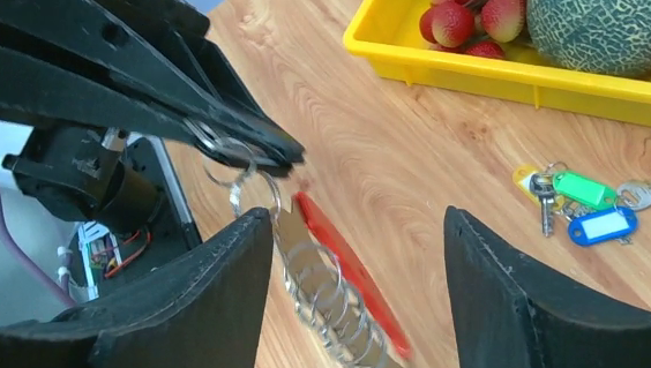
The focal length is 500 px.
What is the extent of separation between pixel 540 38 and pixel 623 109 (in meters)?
0.084

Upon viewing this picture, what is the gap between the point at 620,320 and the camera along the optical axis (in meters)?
0.064

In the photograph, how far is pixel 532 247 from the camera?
0.373 metres

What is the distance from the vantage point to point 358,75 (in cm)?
52.4

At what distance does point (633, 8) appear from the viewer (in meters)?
0.314

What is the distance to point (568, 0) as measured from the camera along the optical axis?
0.335 m

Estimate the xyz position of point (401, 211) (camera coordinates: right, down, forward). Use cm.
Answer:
(6.7, 2.4, 43.2)

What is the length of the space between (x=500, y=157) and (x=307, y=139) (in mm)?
195

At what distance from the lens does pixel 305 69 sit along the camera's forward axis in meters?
0.560

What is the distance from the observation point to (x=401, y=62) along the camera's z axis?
437mm

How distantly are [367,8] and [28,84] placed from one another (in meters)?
0.363

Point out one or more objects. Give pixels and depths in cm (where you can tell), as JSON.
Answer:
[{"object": "red tag", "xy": [359, 279]}, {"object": "yellow tray", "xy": [567, 95], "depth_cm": 38.2}, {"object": "hanging keys", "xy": [603, 225], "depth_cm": 35.2}]

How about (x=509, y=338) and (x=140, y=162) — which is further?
(x=140, y=162)

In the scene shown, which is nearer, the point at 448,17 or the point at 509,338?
the point at 509,338

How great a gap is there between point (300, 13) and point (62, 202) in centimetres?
34.6

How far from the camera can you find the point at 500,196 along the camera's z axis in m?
0.401

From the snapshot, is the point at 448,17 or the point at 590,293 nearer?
the point at 590,293

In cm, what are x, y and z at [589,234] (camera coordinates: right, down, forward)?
(19.5, 3.8, 35.4)
